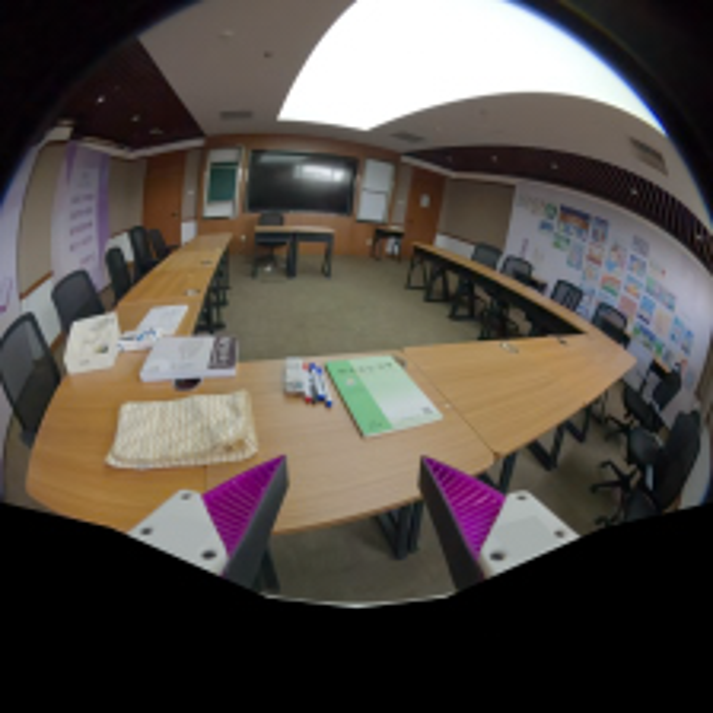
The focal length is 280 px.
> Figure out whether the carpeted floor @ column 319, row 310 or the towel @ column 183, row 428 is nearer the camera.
towel
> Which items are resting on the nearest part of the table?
A folded cloth, books, markers, a green booklet and papers.
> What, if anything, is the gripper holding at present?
The gripper is not holding anything; its jaws are open and empty.
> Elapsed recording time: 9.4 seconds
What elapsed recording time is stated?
9.4 seconds
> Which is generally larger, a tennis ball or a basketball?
A basketball is generally larger than a tennis ball.
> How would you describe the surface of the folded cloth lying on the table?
The folded cloth is cream or beige with a woven-looking, repeating pattern.
